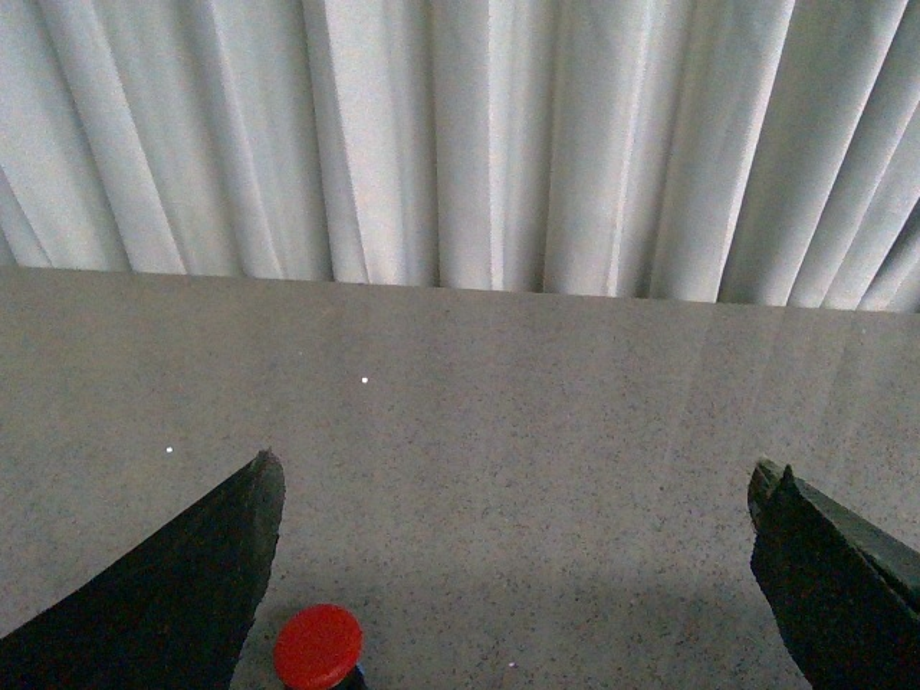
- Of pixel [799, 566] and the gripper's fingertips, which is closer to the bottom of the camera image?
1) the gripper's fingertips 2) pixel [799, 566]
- 2
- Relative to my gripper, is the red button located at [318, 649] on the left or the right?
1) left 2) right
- 1
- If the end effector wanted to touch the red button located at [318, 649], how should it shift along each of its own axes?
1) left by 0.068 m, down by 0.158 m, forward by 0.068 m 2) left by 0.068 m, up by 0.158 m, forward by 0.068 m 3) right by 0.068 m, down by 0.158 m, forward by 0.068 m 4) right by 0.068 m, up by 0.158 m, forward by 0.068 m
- 1
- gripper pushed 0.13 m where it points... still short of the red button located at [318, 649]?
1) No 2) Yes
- 1
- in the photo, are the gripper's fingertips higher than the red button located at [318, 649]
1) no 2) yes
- 2
